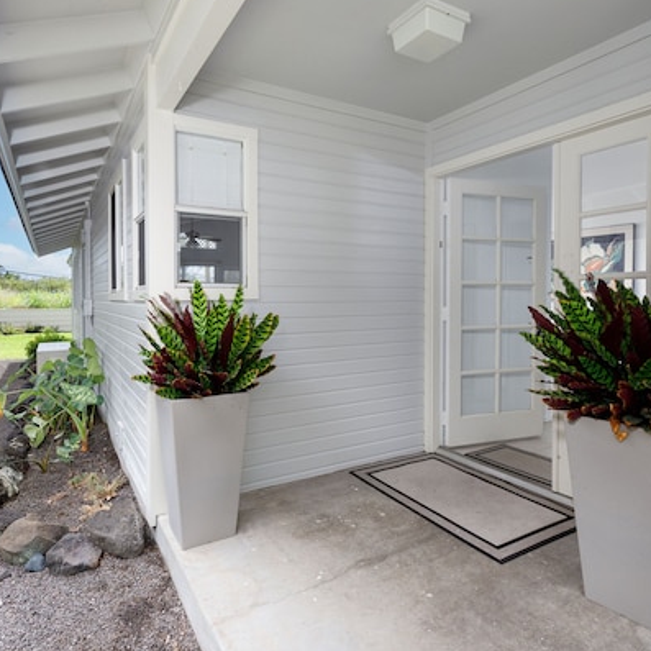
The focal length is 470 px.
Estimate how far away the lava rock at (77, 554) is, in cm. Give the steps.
Edge pixels: (45, 554), (102, 554)
True size ~ 31.6 cm
Size in pixels = 102 - 45 = 57 px
Depth = focal length * true size / size in pixels = 470 * 31.6 / 57 = 260.6 cm
